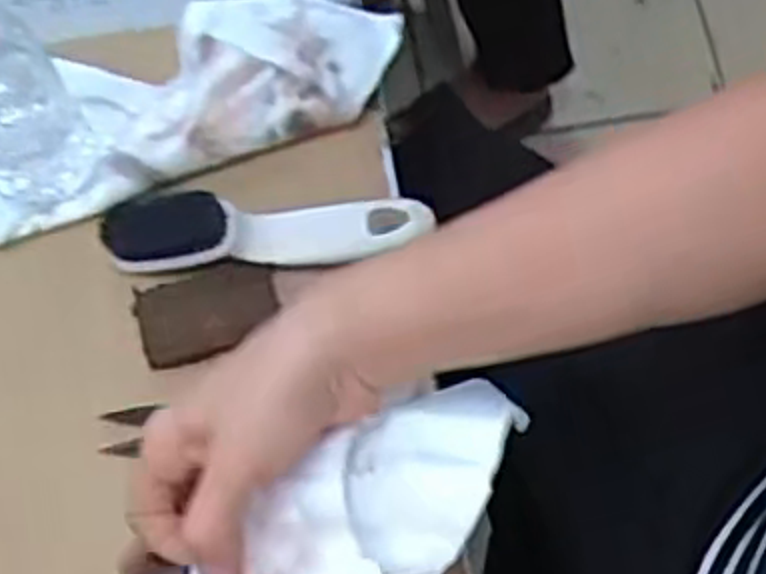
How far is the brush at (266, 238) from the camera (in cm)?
57.3
